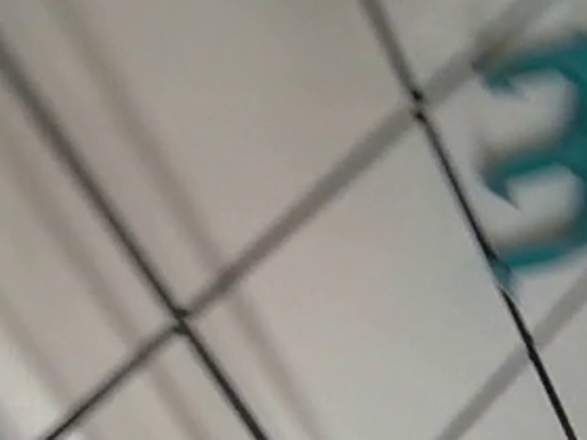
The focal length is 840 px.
The distance between the lens and the spot at (184, 369) is 0.219 m.
The distance between the lens and the spot at (249, 377) is 0.232 m.
The distance between the lens and the spot at (240, 112) is 0.224 m.
The distance between the lens and the spot at (413, 255) is 0.264 m.
